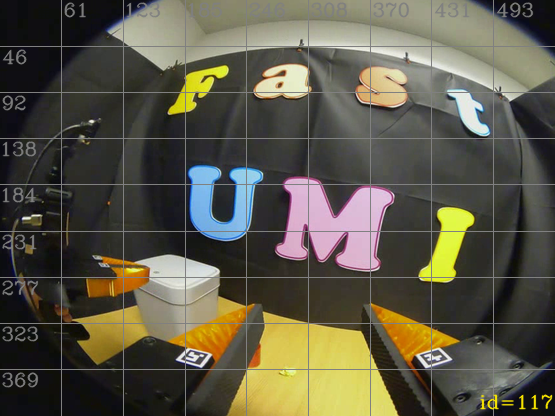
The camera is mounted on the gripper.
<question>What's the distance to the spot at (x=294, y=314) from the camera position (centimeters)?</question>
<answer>80.8</answer>
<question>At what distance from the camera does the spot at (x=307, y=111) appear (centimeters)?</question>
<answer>77.3</answer>
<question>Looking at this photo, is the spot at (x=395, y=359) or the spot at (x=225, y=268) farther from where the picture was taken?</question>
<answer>spot at (x=225, y=268)</answer>
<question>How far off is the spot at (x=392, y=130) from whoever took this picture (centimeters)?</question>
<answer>67.3</answer>
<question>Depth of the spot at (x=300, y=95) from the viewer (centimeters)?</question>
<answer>78.0</answer>
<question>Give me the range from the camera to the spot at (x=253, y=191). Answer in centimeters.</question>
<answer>83.4</answer>
